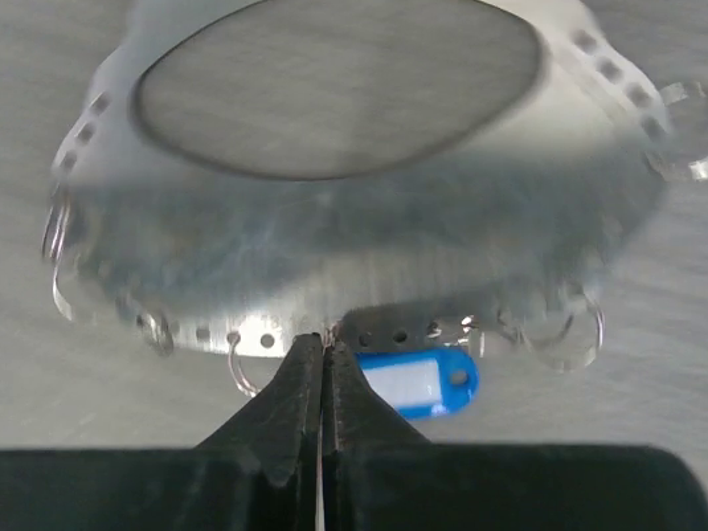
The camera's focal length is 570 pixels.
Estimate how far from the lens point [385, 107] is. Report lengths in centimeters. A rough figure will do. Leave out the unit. 16
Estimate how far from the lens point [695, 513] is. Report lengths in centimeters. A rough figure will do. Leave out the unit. 3
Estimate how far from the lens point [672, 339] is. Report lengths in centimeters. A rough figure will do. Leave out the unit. 16
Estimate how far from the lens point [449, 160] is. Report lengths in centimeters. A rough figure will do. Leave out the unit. 16
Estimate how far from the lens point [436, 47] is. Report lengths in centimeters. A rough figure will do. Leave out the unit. 16
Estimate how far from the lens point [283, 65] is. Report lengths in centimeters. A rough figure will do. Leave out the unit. 16
